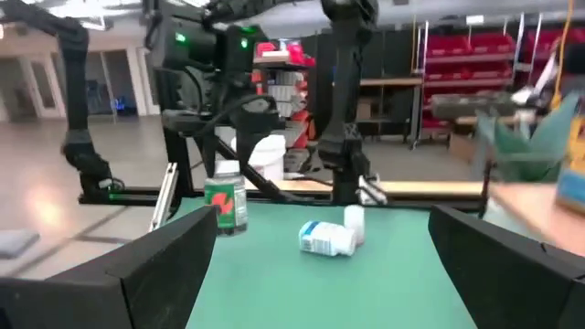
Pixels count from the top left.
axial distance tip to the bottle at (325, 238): 0.290 m
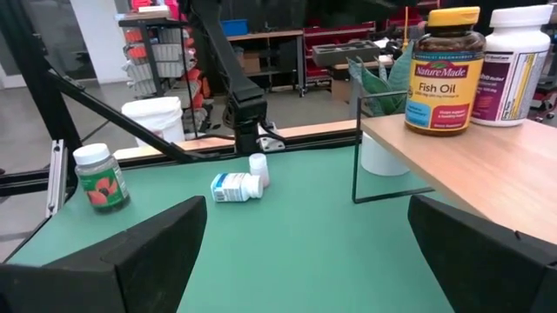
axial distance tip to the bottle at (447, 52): 0.210 m
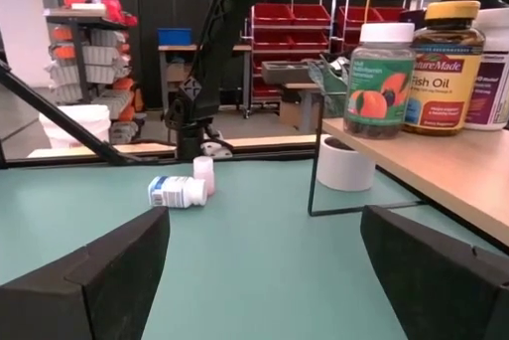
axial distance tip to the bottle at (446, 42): 0.244 m
